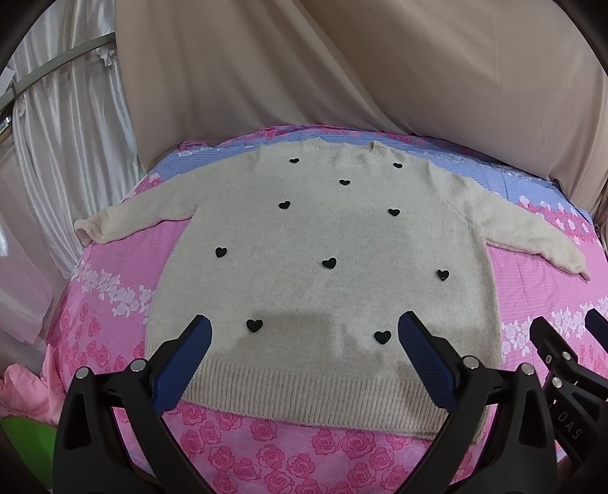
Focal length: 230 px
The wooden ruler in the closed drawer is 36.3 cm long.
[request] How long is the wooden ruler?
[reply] 36.3 cm
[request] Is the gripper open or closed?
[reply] It's open.
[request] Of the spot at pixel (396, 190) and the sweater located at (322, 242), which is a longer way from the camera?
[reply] the spot at pixel (396, 190)
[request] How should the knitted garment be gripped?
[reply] Grip it gently by a thick edge so the knit doesn't snag or stretch.
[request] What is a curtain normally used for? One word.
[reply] Privacy
